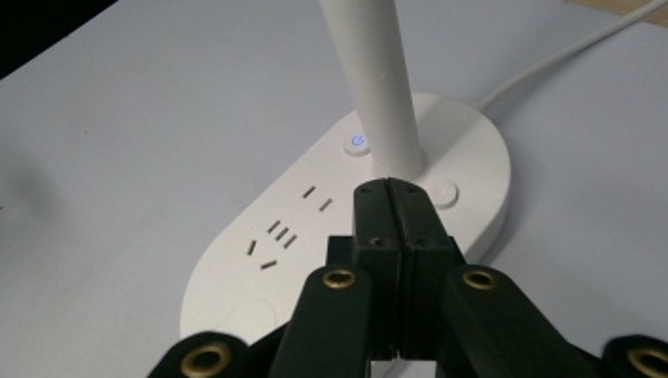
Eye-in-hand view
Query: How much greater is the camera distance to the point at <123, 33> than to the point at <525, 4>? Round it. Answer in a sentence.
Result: From the viewpoint, the point at <123, 33> is farther than the point at <525, 4> by approximately 5 inches.
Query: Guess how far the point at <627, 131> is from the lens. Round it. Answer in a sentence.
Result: The estimated depth of the point at <627, 131> from the camera is 8 inches.
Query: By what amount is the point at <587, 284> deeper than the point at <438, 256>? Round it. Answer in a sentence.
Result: From the viewpoint, the point at <587, 284> is farther than the point at <438, 256> by approximately 4 inches.
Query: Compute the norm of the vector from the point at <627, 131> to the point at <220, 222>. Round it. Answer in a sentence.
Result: The estimated distance from the point at <220, 222> to the point at <627, 131> is 9 inches.
